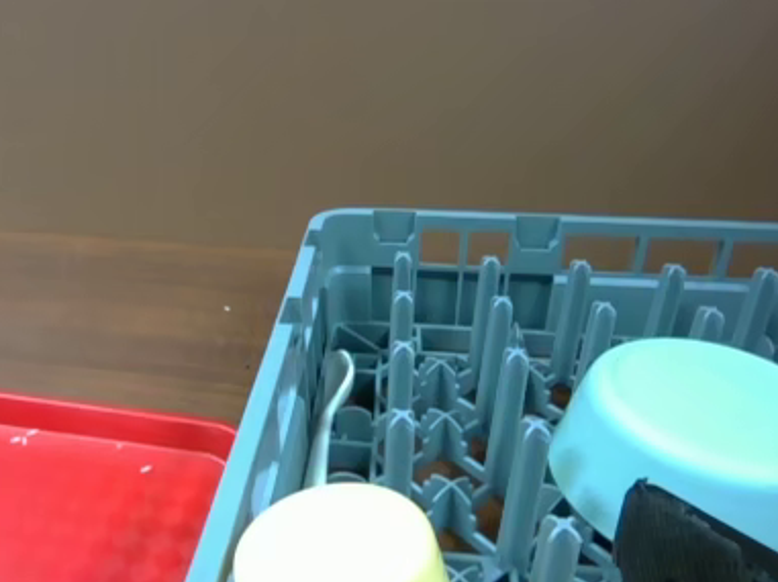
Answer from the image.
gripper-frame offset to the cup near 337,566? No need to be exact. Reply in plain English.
It needs 9 mm right, 69 mm down and 52 mm forward.
